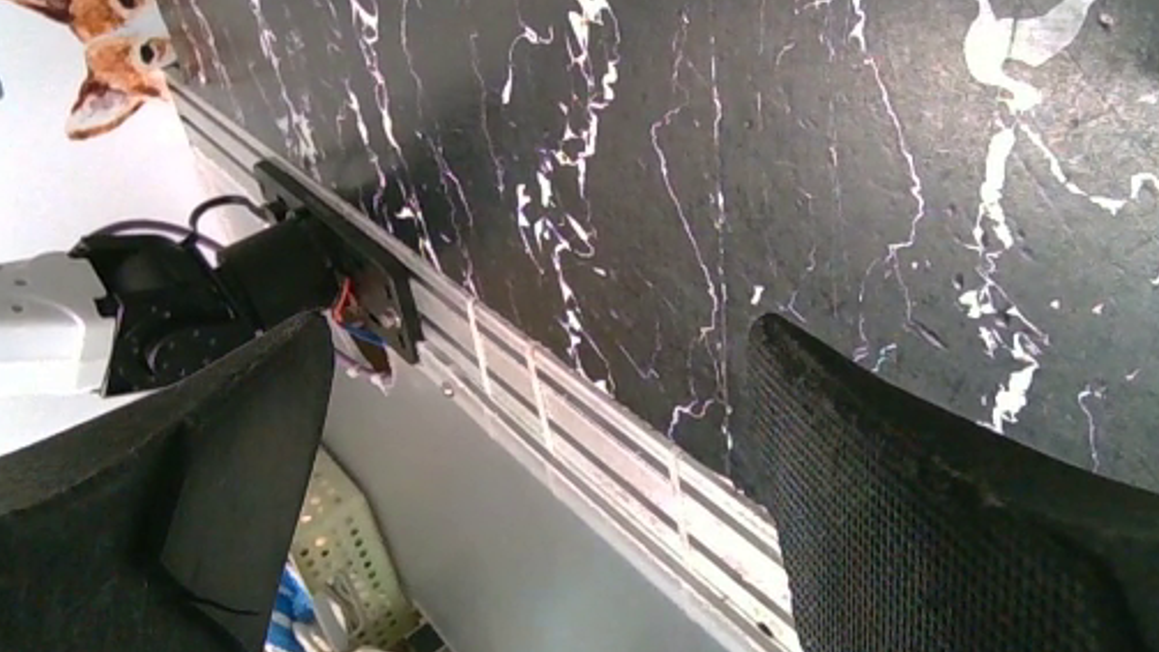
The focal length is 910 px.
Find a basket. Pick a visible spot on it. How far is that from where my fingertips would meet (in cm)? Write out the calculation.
Where the fingertips would meet: pixel (539, 331), depth ~ 14.9 cm
Basket: pixel (339, 554), depth ~ 83.7 cm
Forward = object depth - fingertip depth = 83.7 - 14.9 = 68.8 cm
Right of the fingertips ~ -19.7 cm
Down from the fingertips ~ 29.8 cm
Total distance = sqrt(forward**2 + right**2 + down**2) = sqrt(68.8**2 + (-19.7)**2 + 29.8**2) = 77.5 cm
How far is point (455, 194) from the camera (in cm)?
39.6
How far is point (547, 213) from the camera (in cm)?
33.4
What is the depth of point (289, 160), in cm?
58.3
